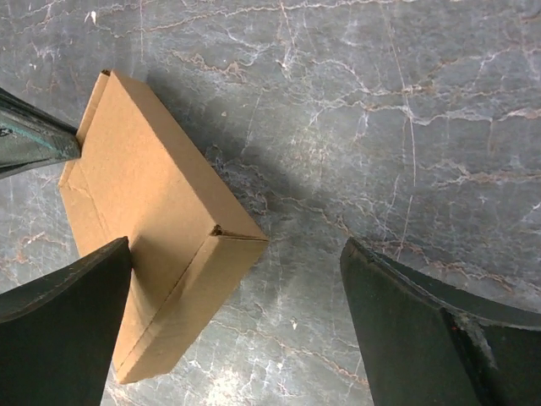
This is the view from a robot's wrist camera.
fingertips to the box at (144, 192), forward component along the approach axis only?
about 1.9 cm
